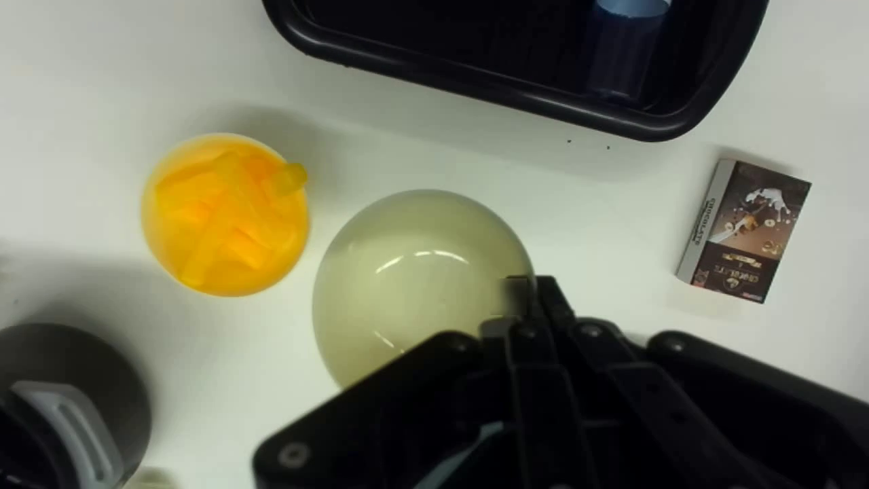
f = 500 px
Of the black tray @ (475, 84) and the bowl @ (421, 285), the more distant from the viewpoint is the black tray.
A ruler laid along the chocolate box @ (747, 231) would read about 0.076 meters.
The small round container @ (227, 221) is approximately 0.080 meters in width.
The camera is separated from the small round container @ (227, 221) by 0.248 meters.
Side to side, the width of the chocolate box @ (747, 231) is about 0.053 meters.
